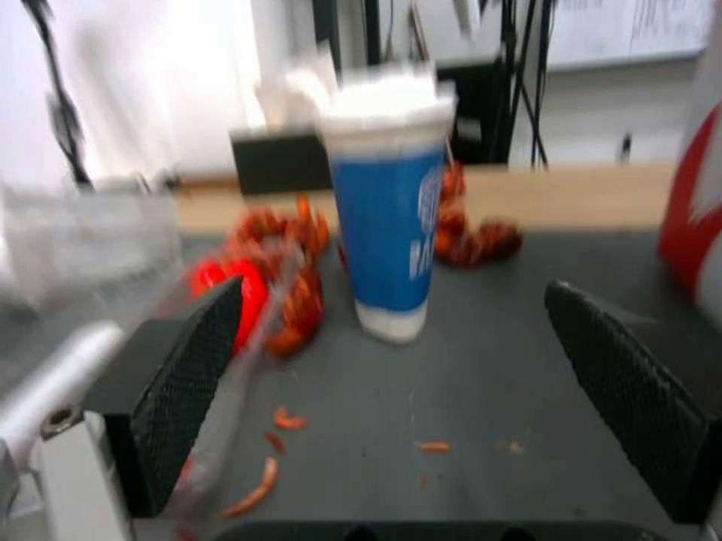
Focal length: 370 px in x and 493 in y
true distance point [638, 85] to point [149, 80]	252.8cm
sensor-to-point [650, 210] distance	40.6cm
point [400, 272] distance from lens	22.8cm
